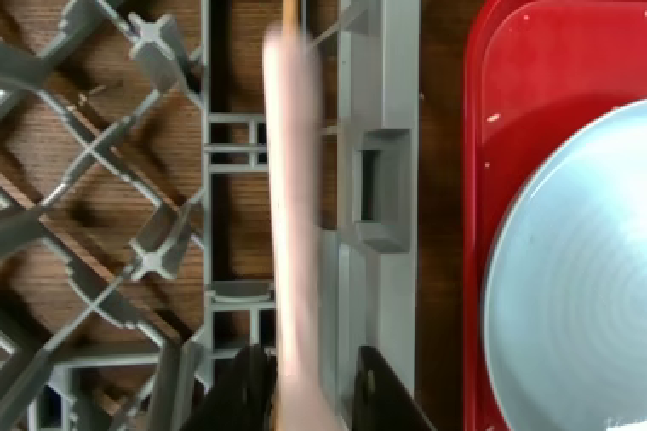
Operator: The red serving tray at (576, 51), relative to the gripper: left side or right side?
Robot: right
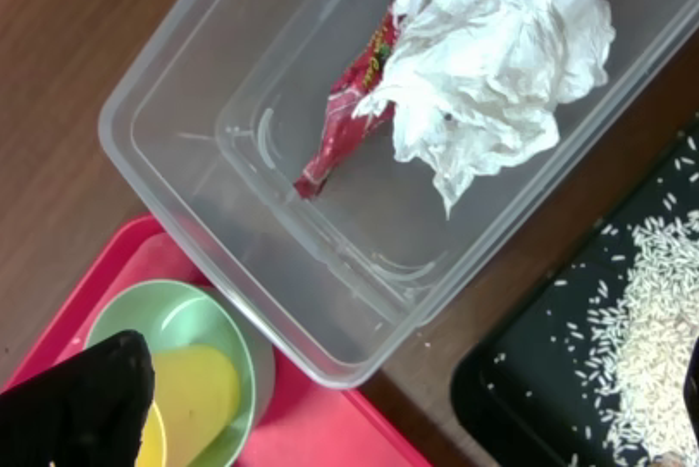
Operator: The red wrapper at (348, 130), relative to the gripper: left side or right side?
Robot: left
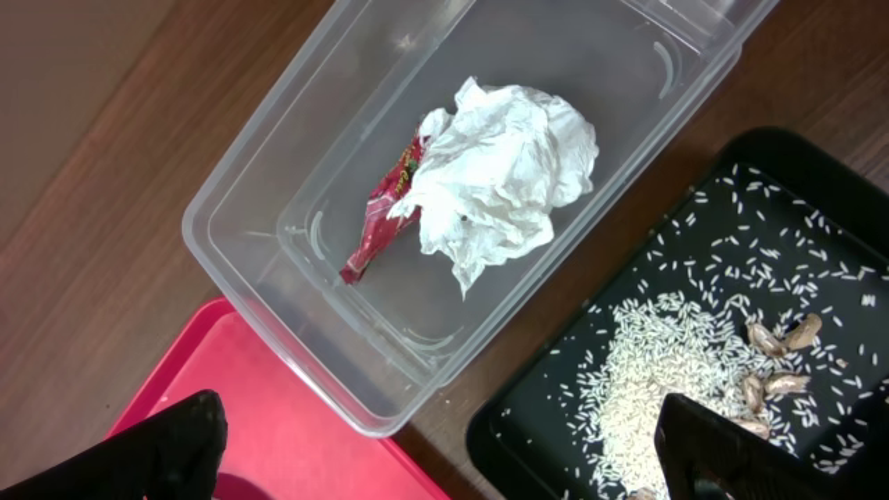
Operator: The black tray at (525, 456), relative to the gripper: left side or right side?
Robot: right
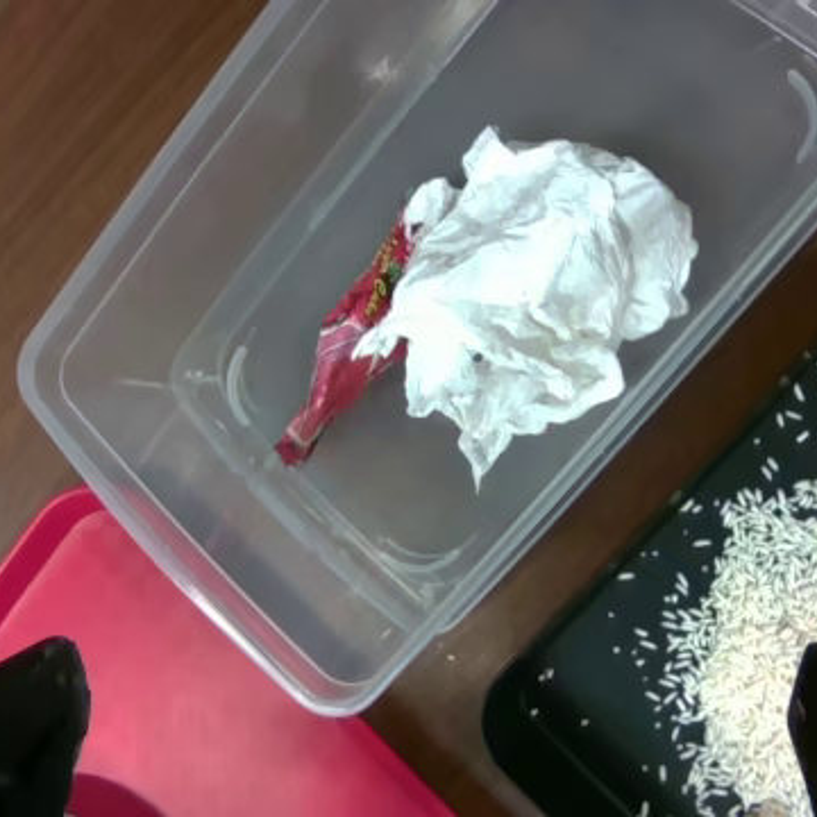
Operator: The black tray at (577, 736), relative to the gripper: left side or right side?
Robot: right
